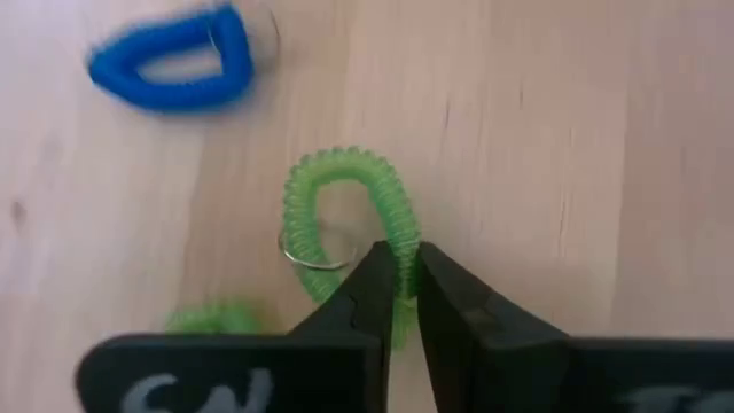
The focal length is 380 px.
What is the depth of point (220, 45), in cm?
12.7
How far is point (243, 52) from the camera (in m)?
0.124
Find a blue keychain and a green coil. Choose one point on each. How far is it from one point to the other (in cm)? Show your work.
Blue keychain: pixel (212, 28), depth ≈ 12.7 cm
Green coil: pixel (340, 164), depth ≈ 11.7 cm
Difference in the image plane ≈ 6.5 cm
Depth difference = 12.7 − 11.7 = 1.0 cm
Total distance = √(difference in the image plane² + depth difference²) = √(6.5² + 1.0²) = 6.6 cm
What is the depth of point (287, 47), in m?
0.132
